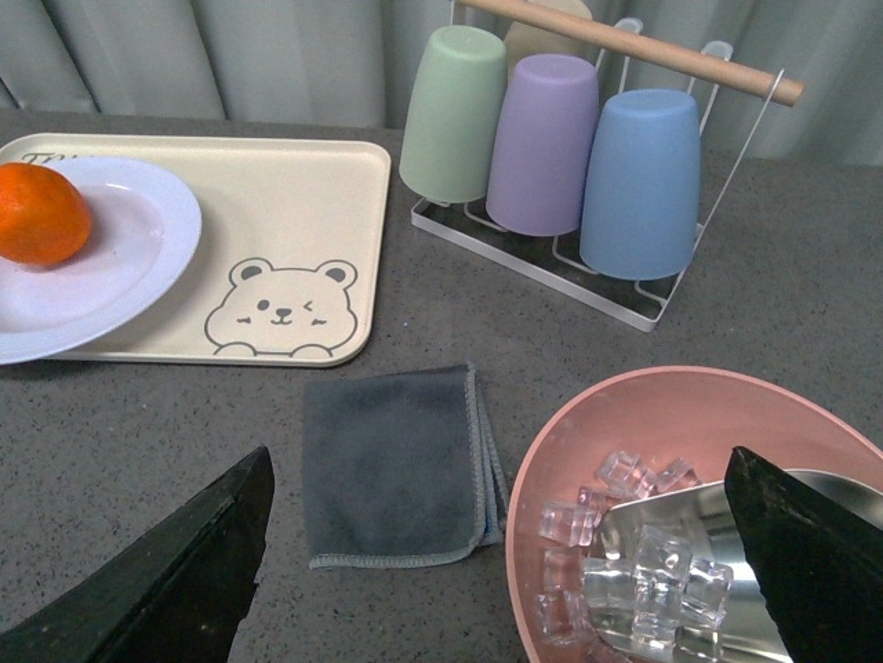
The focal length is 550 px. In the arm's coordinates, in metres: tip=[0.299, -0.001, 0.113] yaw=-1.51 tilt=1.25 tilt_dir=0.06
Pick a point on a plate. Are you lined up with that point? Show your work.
Plate: pixel (65, 304)
Where the gripper would land if lowered vertically: below the picture
Offset right in the picture: about -0.302 m
Offset up in the picture: about 0.252 m
Picture right, in the arm's axes = (cos(yaw), sin(yaw)) = (cos(-1.51), sin(-1.51)) = (0.061, -0.998)
Picture up, in the arm's axes = (-sin(yaw), cos(yaw)) = (0.998, 0.061)
Move = offset right * picture right + offset up * picture up = -0.302 * (0.061, -0.998) + 0.252 * (0.998, 0.061) = (0.233, 0.317) m
Goal = tip + move = (0.299, -0.001) + (0.233, 0.317) = (0.532, 0.316) m
Length of the move = sqrt(0.233^2 + 0.317^2) = 0.393 m
Lined up (within 0.02 m)? 0.393 >= 0.02, so no
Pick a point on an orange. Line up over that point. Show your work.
Orange: pixel (44, 213)
Where the gripper would land if lowered vertically: below the picture
Offset right in the picture: about -0.304 m
Offset up in the picture: about 0.287 m
Picture right, in the arm's axes = (cos(yaw), sin(yaw)) = (cos(-1.51), sin(-1.51)) = (0.061, -0.998)
Picture up, in the arm's axes = (-sin(yaw), cos(yaw)) = (0.998, 0.061)
Move = offset right * picture right + offset up * picture up = -0.304 * (0.061, -0.998) + 0.287 * (0.998, 0.061) = (0.268, 0.321) m
Goal = tip + move = (0.299, -0.001) + (0.268, 0.321) = (0.567, 0.320) m
Length of the move = sqrt(0.268^2 + 0.321^2) = 0.418 m
Lined up already (within 0.02 m)? 0.418 >= 0.02, so no
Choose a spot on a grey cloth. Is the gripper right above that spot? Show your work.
Grey cloth: pixel (406, 489)
Where the gripper would land if lowered vertically: below the picture
Offset right in the picture: about -0.029 m
Offset up in the picture: about 0.105 m
Picture right, in the arm's axes = (cos(yaw), sin(yaw)) = (cos(-1.51), sin(-1.51)) = (0.061, -0.998)
Picture up, in the arm's axes = (-sin(yaw), cos(yaw)) = (0.998, 0.061)
Move = offset right * picture right + offset up * picture up = -0.029 * (0.061, -0.998) + 0.105 * (0.998, 0.061) = (0.103, 0.035) m
Goal = tip + move = (0.299, -0.001) + (0.103, 0.035) = (0.402, 0.034) m
Length of the move = sqrt(0.103^2 + 0.035^2) = 0.109 m
Lined up (within 0.02 m)? 0.109 >= 0.02, so no
